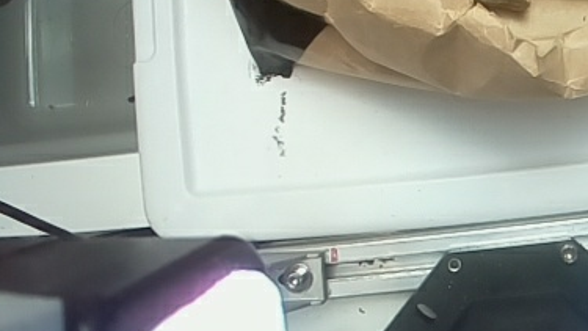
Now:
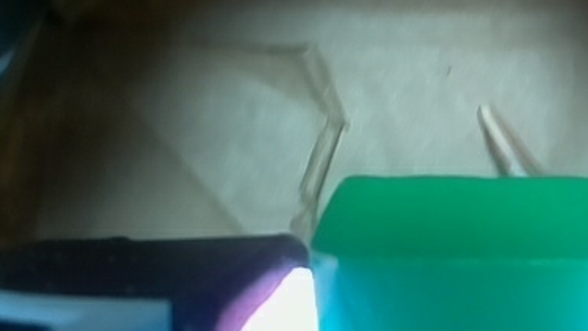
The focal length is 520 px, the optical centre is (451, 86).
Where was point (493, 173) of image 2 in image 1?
out of view
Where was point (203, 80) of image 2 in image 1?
out of view
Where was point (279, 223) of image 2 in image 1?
out of view
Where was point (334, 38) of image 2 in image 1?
out of view
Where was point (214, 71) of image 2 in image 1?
out of view
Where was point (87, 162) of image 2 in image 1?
out of view
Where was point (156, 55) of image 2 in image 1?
out of view
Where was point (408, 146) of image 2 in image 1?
out of view
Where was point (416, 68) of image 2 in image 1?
out of view
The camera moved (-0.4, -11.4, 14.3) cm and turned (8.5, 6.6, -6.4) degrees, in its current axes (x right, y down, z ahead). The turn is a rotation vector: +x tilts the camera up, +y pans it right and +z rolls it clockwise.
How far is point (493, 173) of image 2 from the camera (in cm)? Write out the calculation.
In image 1: out of view, so can't triangulate
Depth ≈ 17.5 cm
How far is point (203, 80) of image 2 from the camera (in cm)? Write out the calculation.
In image 1: out of view, so can't triangulate
Depth ≈ 16.7 cm
